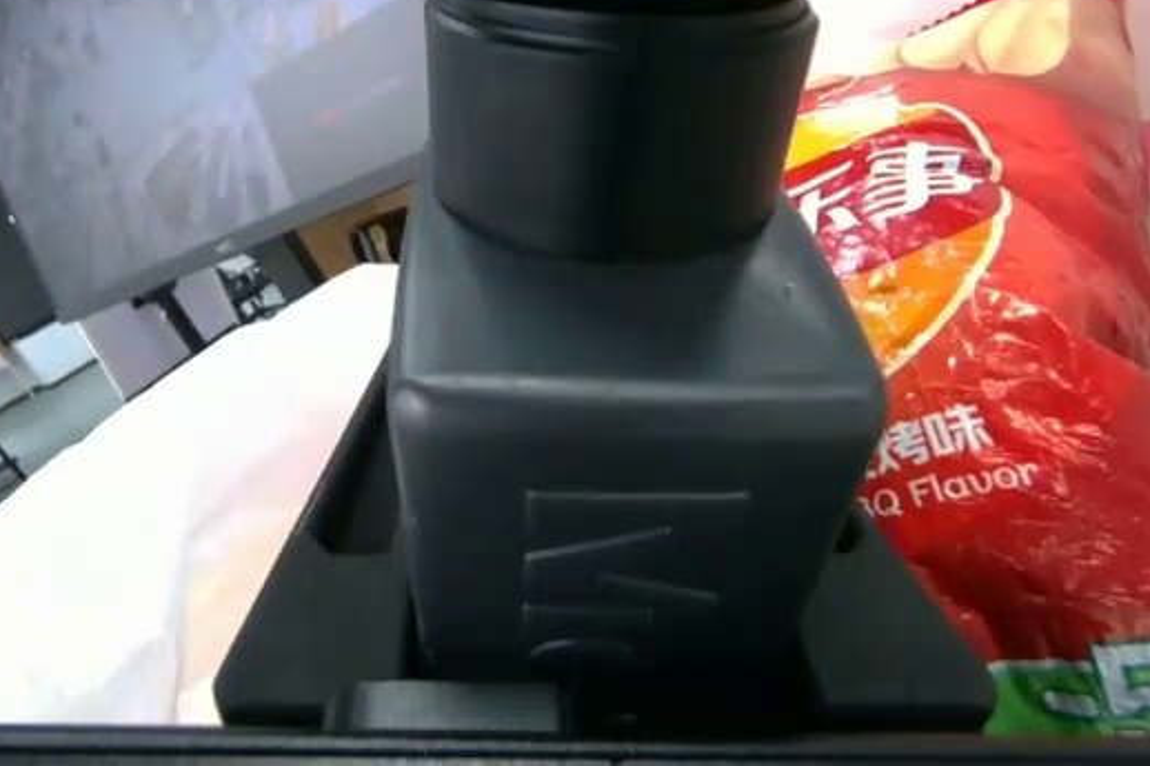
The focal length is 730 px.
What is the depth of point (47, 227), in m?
0.63
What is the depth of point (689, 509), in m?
0.06
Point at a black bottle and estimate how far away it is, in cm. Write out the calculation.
Location: (638, 407)
Opposite edges: (396, 323), (855, 323)
Size in the image = 855 - 396 = 459 px
True size ~ 3.8 cm
Distance = focal length * true size / size in the image = 730 * 3.8 / 459 = 6.0 cm
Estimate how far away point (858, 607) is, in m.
0.08
